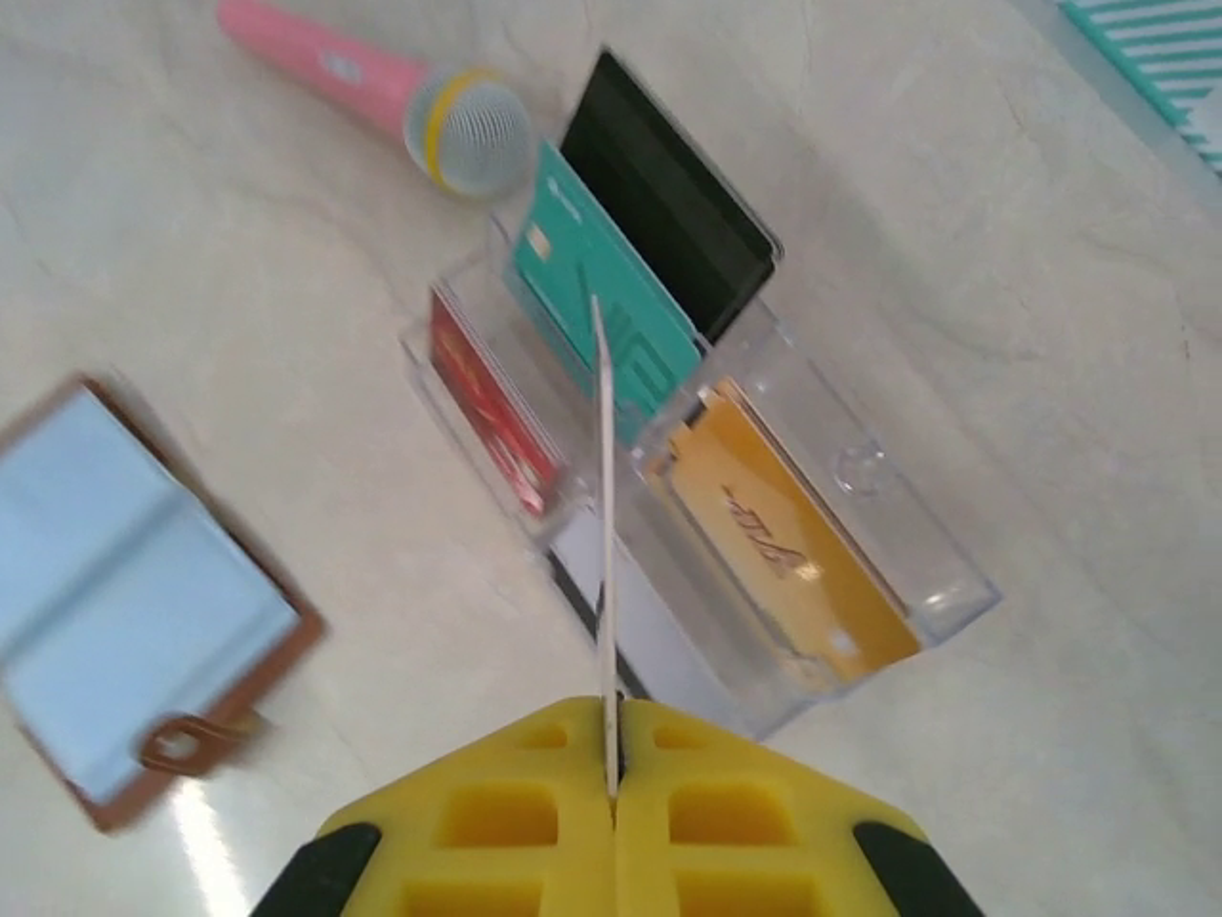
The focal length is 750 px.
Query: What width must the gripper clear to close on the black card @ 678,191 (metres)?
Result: 0.034 m
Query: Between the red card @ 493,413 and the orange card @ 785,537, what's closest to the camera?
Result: the orange card
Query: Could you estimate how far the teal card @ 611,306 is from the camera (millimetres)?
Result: 249 mm
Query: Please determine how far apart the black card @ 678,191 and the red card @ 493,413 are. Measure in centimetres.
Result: 10.8 cm
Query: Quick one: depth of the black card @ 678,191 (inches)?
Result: 8.8 in
